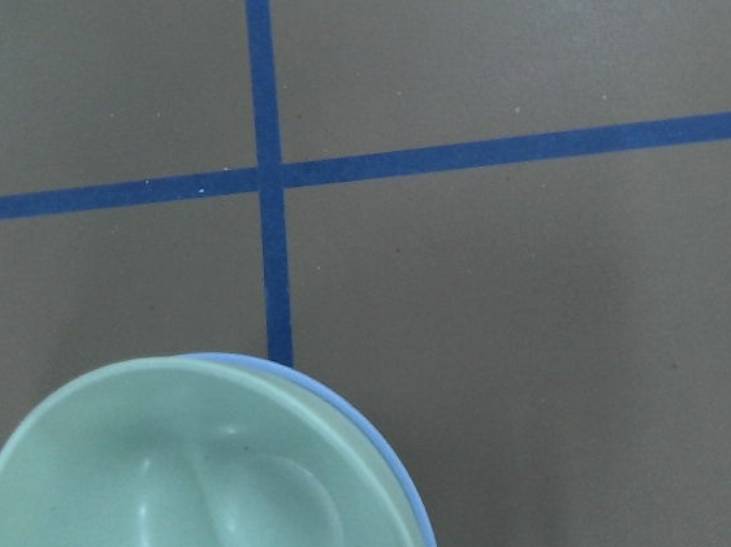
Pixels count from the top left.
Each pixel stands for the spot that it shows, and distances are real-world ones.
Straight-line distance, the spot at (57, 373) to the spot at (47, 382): 0.6 cm.
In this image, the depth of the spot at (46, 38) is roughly 26.2 cm.
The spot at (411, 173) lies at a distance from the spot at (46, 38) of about 17.1 cm.
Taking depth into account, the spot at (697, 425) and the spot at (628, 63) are 13.5 cm apart.
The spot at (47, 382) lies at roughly 24.6 cm from the camera.
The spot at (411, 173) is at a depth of 23.1 cm.
